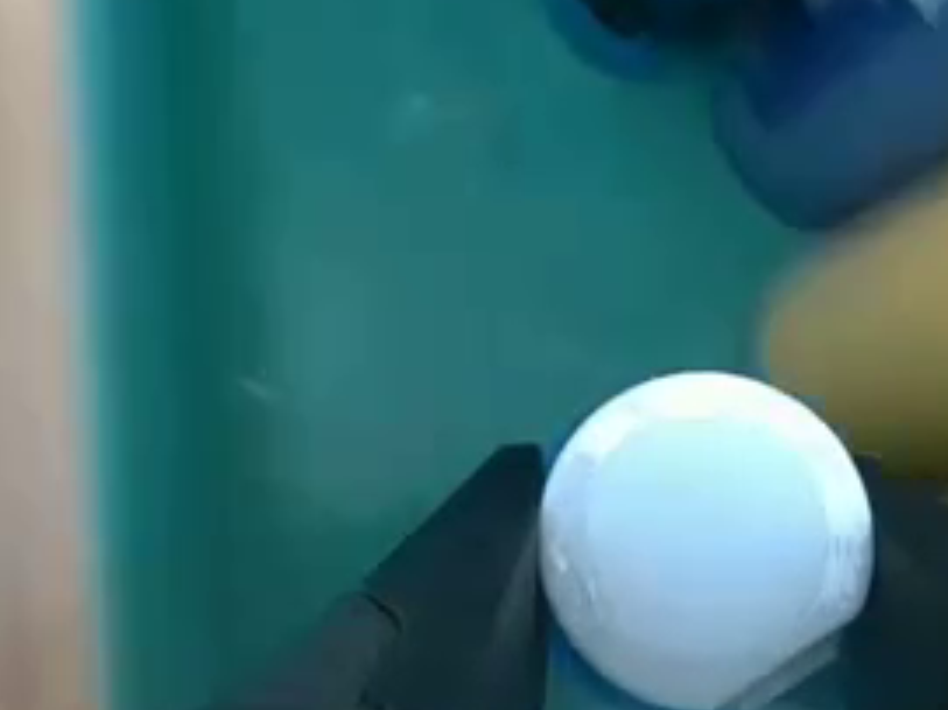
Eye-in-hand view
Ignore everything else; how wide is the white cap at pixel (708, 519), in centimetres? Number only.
2.6
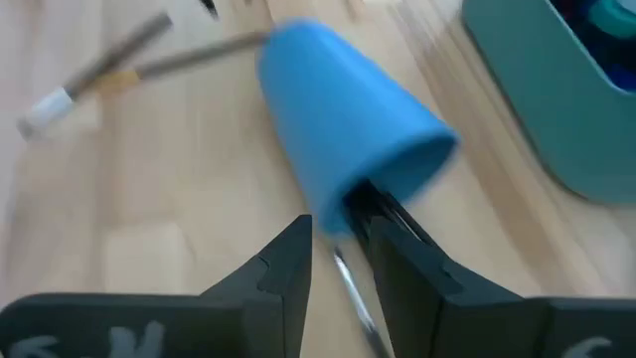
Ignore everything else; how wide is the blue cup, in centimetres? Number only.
7.1
